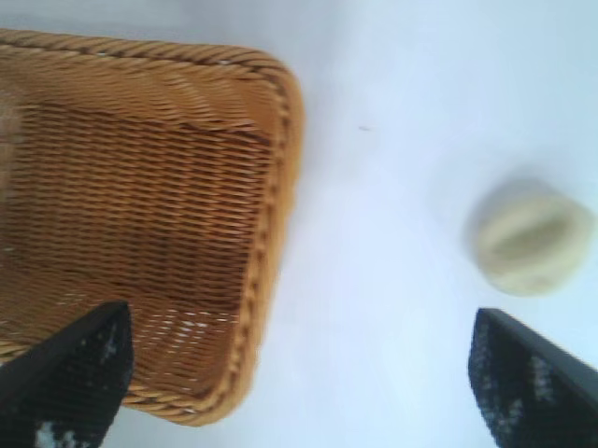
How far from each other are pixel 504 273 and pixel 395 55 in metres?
0.147

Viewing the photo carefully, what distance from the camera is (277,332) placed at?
319 millimetres

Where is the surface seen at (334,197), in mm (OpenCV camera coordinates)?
(21, -11, 310)

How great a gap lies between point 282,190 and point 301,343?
0.133 meters

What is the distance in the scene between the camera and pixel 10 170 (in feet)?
1.213

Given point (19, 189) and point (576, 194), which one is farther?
point (19, 189)

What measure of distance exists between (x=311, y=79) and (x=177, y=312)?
0.180 m

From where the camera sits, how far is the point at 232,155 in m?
0.324

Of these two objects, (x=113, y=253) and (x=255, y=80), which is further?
(x=113, y=253)

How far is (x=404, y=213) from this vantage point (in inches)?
11.77

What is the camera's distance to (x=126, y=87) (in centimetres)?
29.3

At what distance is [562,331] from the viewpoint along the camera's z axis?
0.915ft

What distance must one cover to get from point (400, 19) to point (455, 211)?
12.4cm

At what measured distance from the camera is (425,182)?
29.6cm

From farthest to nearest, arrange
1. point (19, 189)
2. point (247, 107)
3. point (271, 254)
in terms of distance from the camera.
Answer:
point (19, 189) → point (247, 107) → point (271, 254)

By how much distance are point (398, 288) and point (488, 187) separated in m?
0.082

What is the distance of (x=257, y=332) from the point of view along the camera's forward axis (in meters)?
0.235

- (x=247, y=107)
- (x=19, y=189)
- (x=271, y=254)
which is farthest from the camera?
(x=19, y=189)

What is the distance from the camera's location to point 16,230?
371mm

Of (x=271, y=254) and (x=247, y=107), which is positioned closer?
(x=271, y=254)

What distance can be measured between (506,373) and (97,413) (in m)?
0.088

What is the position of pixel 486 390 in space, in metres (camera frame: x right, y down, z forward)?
(0.043, 0.041, 0.113)

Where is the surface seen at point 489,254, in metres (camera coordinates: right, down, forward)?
(0.110, 0.024, 0.283)
